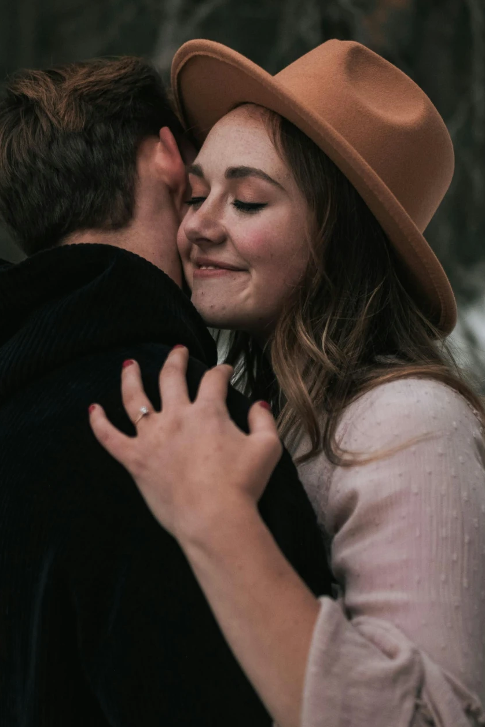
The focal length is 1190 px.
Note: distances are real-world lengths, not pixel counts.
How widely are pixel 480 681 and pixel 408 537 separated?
0.17 metres

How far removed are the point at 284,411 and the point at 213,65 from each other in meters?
0.54

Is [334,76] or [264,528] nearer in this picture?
[264,528]

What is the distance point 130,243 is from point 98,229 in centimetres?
5

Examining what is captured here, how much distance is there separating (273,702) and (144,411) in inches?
13.3

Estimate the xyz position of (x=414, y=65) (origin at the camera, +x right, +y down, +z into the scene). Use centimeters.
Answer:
(44, -76, 303)

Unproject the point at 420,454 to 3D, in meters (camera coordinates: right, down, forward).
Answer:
(0.21, 0.11, 1.42)

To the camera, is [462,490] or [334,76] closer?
[462,490]

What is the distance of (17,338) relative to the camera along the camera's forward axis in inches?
57.4

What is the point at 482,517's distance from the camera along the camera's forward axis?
140 cm

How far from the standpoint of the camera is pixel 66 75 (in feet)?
5.67

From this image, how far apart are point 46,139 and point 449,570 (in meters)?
0.79

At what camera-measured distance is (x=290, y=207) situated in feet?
5.73

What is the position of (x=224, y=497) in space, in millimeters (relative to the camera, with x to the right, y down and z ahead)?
(-19, 138, 1229)

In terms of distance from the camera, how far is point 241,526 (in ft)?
4.01

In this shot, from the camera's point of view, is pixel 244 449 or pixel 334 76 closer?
pixel 244 449

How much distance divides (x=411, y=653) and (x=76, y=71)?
38.1 inches

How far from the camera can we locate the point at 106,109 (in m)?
1.67

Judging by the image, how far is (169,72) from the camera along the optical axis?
8.33ft

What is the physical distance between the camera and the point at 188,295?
1794 millimetres

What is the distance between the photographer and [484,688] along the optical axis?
1330mm
